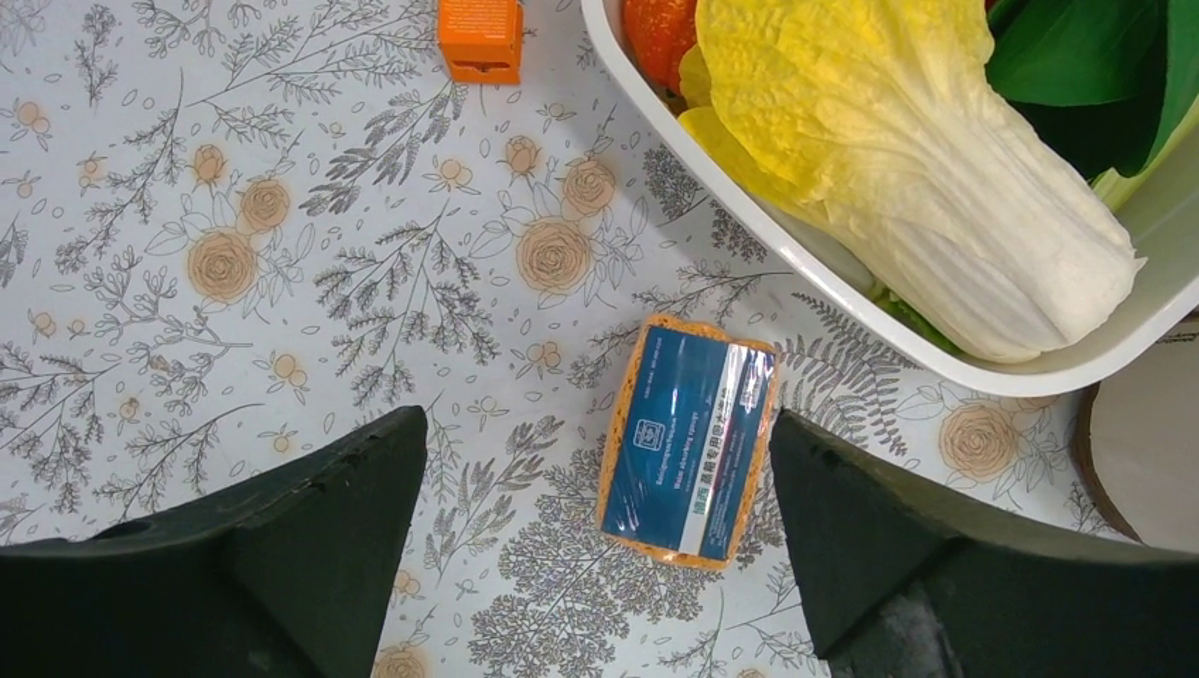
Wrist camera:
the sponge packet grasp width (inches) = 2.8
the sponge packet camera distance (inches) = 11.1
